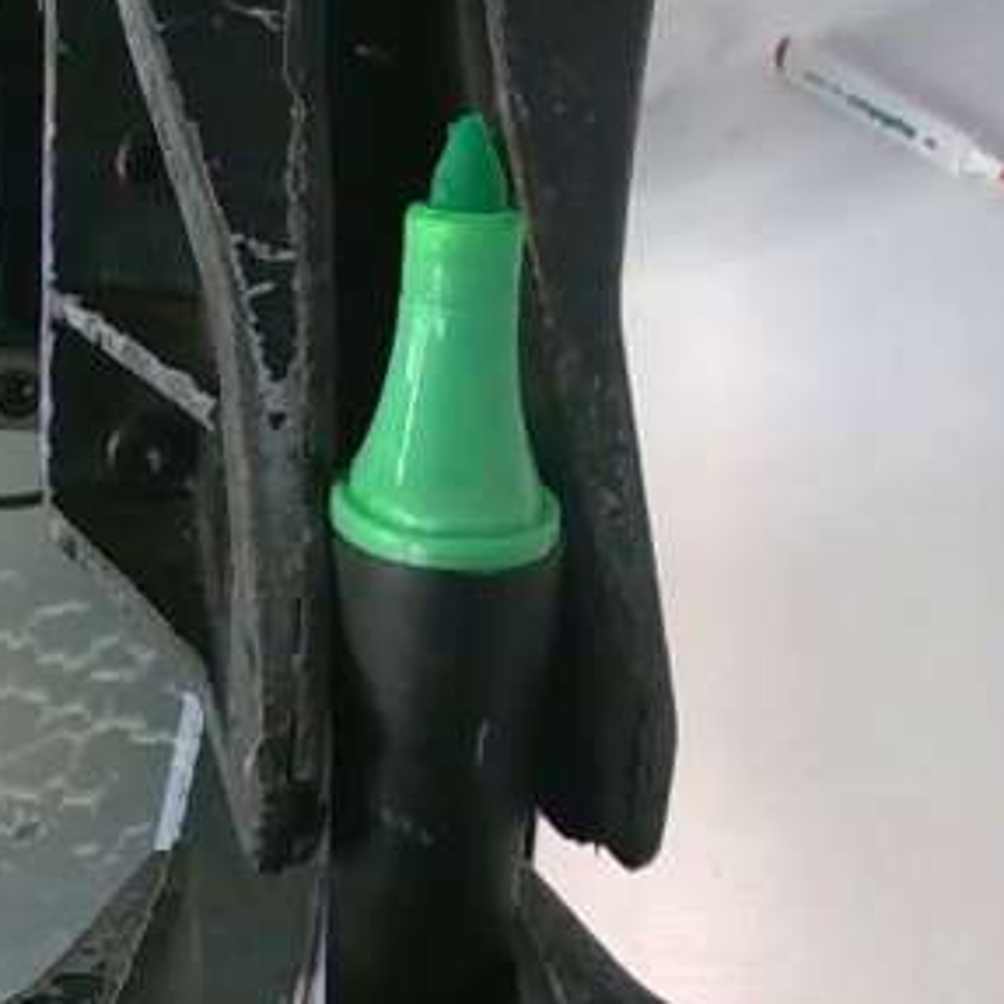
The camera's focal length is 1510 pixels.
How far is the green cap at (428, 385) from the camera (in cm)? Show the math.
Physical size ≈ 2.4 cm
Edge pixels: (406, 209), (452, 567)
Size in pixels = √((452 − 406)² + (567 − 209)²) = 361 px
Depth = focal length × physical size / size in pixels = 1510 × 2.4 / 361 = 10.0 cm
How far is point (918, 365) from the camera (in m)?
0.43
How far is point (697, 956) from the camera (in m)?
0.38
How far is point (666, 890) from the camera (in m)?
0.40
